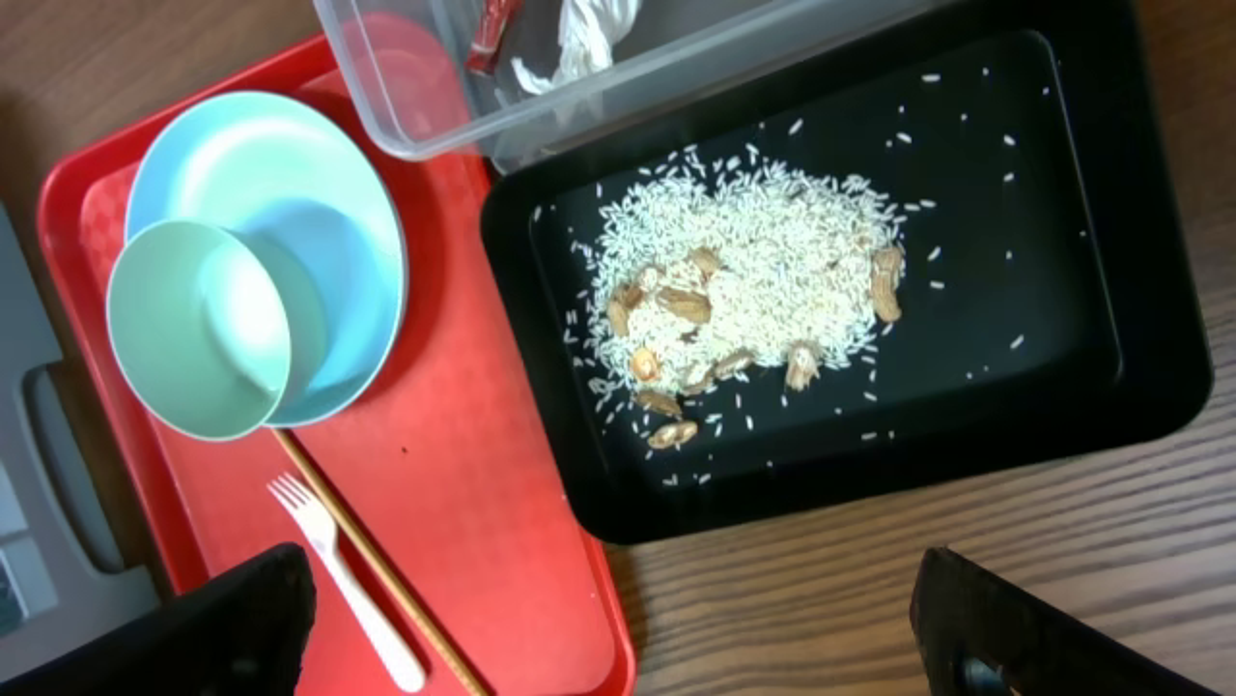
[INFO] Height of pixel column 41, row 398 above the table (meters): 0.016
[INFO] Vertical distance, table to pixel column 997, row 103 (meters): 0.000
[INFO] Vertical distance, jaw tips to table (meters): 0.234
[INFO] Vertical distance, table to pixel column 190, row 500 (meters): 0.000
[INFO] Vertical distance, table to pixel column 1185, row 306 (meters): 0.037
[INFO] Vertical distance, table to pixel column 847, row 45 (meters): 0.037
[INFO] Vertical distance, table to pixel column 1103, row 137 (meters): 0.018
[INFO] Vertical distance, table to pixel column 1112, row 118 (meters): 0.024
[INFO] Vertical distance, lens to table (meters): 0.319
